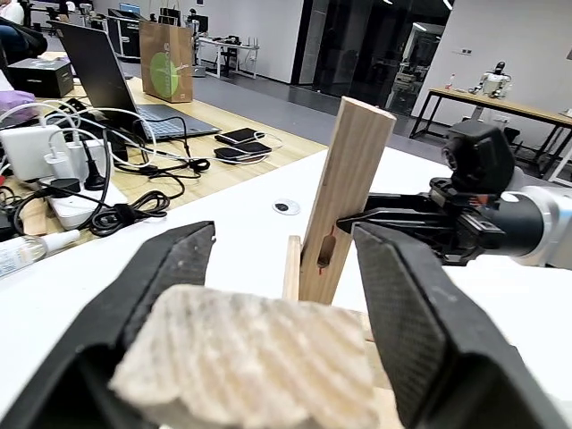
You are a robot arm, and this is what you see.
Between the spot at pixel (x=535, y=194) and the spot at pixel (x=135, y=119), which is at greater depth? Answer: The spot at pixel (x=135, y=119).
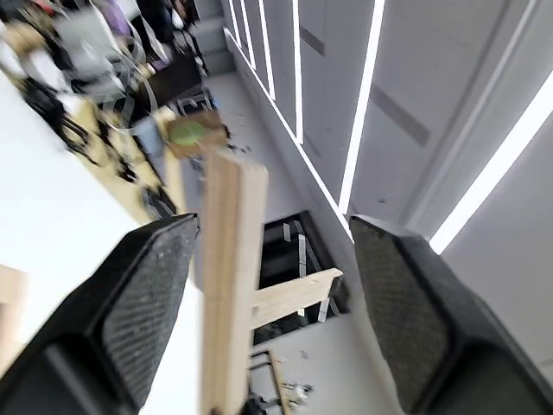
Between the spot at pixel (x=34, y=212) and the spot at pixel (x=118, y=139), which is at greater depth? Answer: The spot at pixel (x=118, y=139).
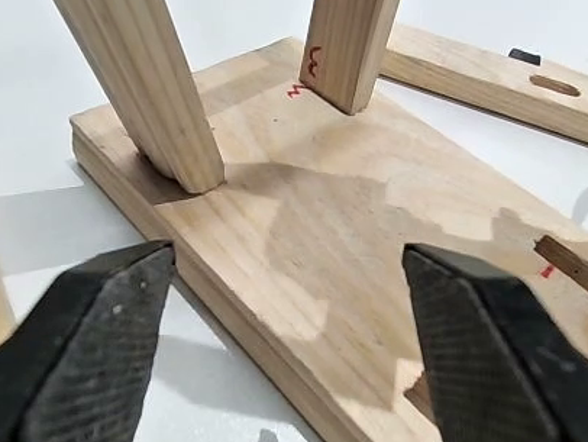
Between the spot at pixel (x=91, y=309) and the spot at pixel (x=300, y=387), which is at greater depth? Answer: The spot at pixel (x=300, y=387).
